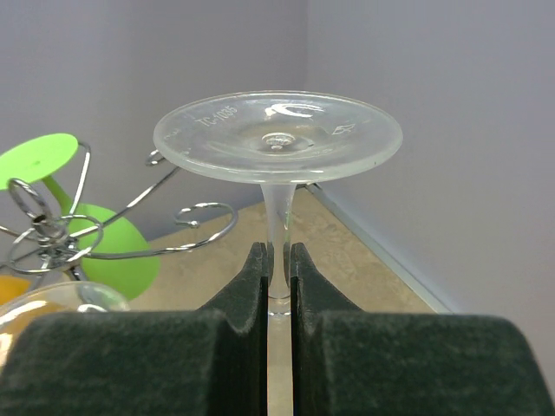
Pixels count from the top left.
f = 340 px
[request] depth from camera for point column 514, row 105
(in centimetres) Roughly is fine. Use a full sentence.
[reply] Measured from the camera, point column 514, row 105 is 36 centimetres away.
[request] Does the camera see point column 106, row 136 from a shorter distance than point column 508, row 245?
[reply] nope
[request] Depth estimate for point column 410, row 216, please. (in centimetres) Roughly is fine. Use a full sentence.
[reply] In camera coordinates, point column 410, row 216 has a depth of 57 centimetres.
[request] farther from camera: point column 512, row 223 than point column 79, row 66?
[reply] nope
[request] How far away does point column 270, row 386 sit from the point where this was shot (centimetres)? Roughly is fine. Use a full sentence.
[reply] From the viewpoint of this photo, point column 270, row 386 is 46 centimetres away.
[request] How far from point column 514, row 105 is point column 512, row 223 (centimetres)? Roughly is fine. Use a full sentence.
[reply] A straight line from point column 512, row 223 to point column 514, row 105 would be 14 centimetres long.
